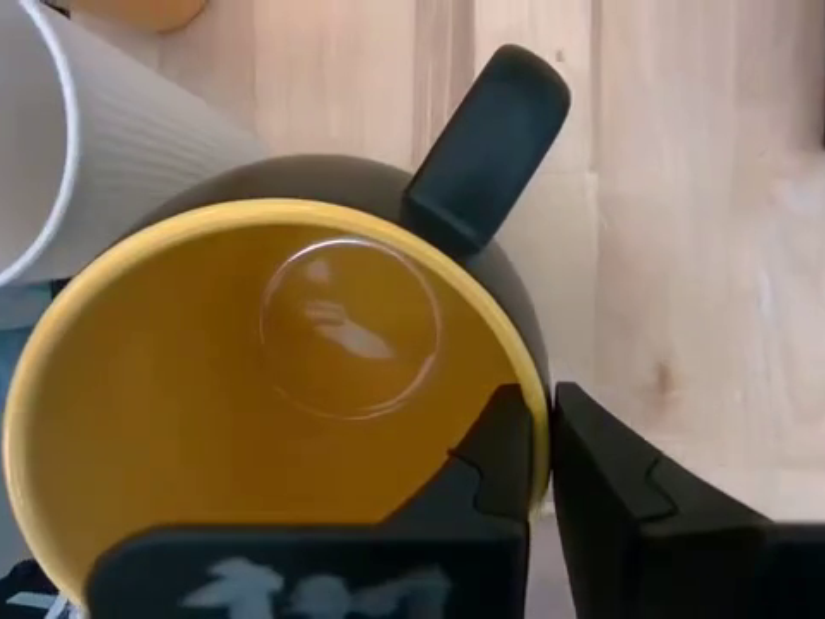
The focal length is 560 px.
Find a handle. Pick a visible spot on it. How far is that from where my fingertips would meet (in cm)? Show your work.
Where the fingertips would meet: at (534, 408), depth ≈ 10.9 cm
Handle: at (497, 138), depth ≈ 10.5 cm
Ahead = object depth - fingertip depth = 10.5 - 10.9 = -0.4 cm
Right of the fingertips ≈ -0.7 cm
Down from the fingertips ≈ -5.2 cm
Straight-line distance = √(ahead² + right² + down²) = √((-0.4)² + (-0.7)² + (-5.2)²) = 5.3 cm
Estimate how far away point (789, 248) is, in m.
0.195
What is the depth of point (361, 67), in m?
0.222
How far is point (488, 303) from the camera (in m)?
0.088
